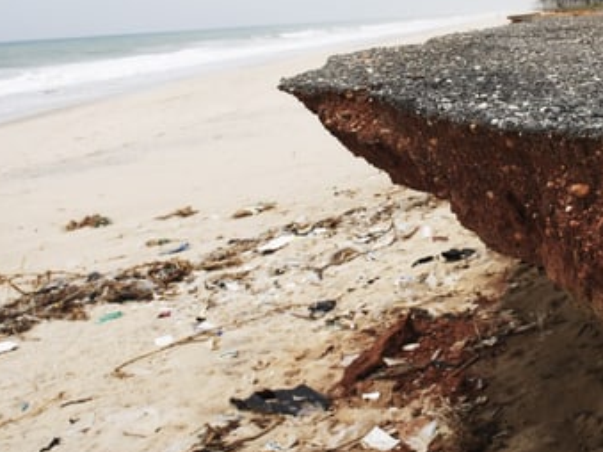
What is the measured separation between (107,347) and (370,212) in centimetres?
313

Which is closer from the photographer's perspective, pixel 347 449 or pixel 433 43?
pixel 347 449

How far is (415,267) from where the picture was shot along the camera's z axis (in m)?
5.52

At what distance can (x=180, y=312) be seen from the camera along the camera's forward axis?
5.61 meters

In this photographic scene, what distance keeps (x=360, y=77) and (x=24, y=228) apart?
21.6 ft

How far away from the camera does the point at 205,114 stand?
54.1 ft

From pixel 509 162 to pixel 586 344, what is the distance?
5.16ft

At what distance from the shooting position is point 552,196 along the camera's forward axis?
2360 mm

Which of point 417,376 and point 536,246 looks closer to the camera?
point 536,246

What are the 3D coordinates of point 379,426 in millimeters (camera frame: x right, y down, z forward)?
(421, 1075, 3590)

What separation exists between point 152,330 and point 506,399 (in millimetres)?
2891

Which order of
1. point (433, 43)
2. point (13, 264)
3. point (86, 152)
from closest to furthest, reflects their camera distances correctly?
point (433, 43)
point (13, 264)
point (86, 152)

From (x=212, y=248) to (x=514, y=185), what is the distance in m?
4.85

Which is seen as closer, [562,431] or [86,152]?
[562,431]

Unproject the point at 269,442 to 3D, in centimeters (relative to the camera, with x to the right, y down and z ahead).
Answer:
(-17, 117, 367)

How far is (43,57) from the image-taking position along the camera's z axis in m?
52.8

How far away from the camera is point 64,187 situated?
1074 cm

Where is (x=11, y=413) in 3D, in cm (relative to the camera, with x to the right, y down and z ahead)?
(-186, 121, 447)

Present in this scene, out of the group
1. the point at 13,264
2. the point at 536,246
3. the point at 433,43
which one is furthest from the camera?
the point at 13,264

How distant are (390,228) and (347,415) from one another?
118 inches

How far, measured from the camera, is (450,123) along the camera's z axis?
282 centimetres

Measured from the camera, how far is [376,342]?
4340 millimetres

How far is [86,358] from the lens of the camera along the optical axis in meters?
5.05
